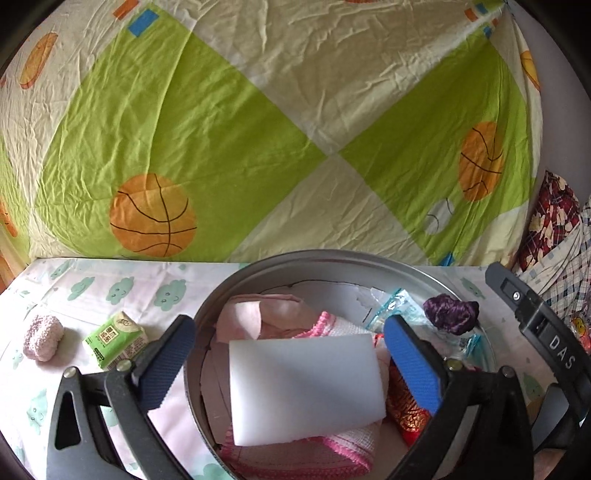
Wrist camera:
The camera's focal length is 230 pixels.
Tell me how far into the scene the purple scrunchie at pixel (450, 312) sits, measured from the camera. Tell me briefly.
About 14.9 centimeters.
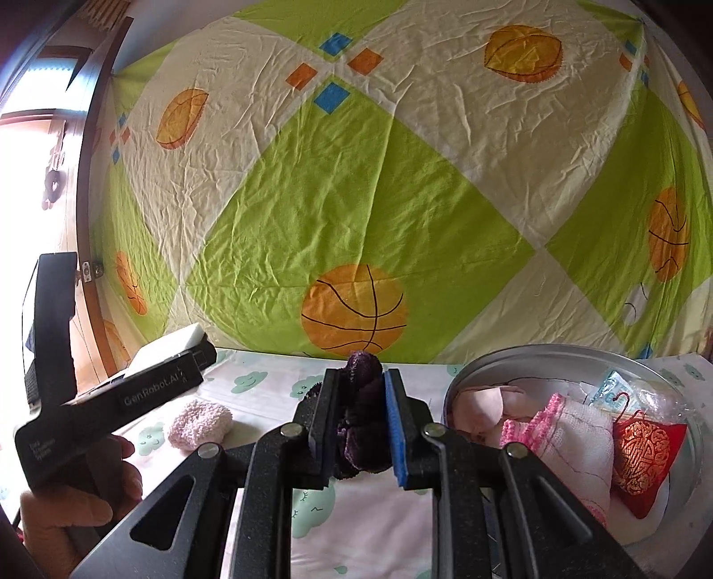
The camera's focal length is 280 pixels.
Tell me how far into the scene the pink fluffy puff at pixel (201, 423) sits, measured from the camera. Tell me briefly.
About 23.0 centimeters.
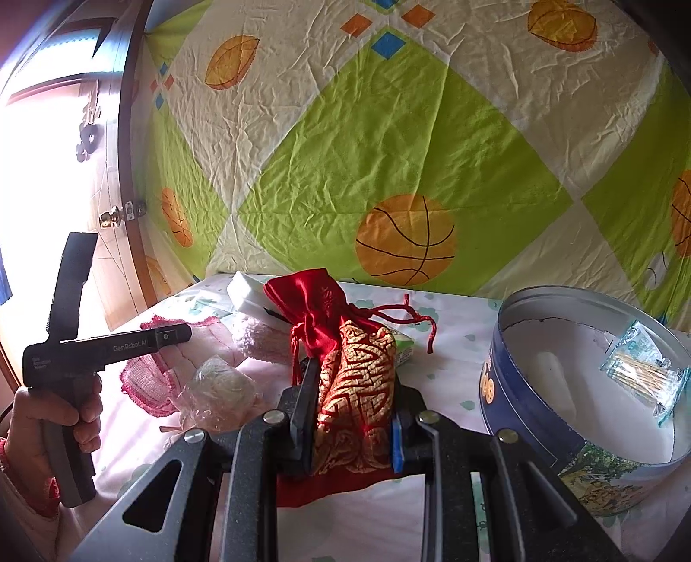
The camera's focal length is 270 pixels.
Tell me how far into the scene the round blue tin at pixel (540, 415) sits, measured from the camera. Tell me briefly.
About 11.4 centimeters.
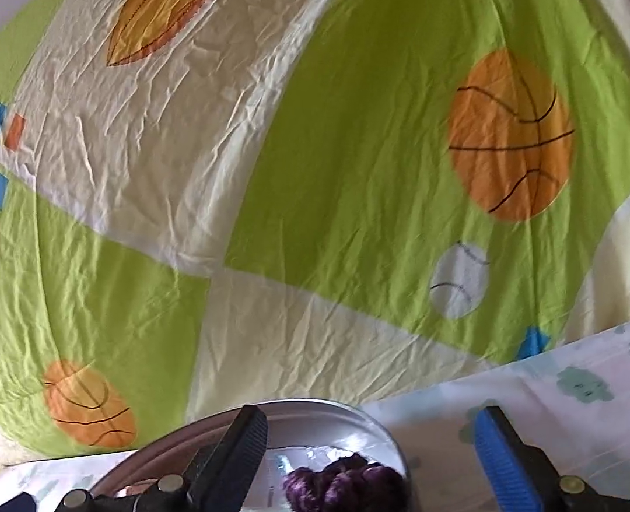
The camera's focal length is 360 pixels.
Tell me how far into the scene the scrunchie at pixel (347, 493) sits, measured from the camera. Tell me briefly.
About 12.1 centimeters.
